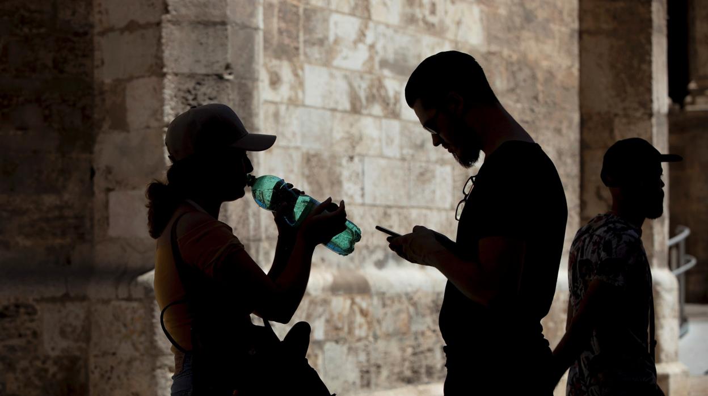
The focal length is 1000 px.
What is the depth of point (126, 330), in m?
4.785
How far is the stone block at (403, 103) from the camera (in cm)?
633.6
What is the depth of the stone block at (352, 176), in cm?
594.9
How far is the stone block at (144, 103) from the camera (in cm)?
477.7
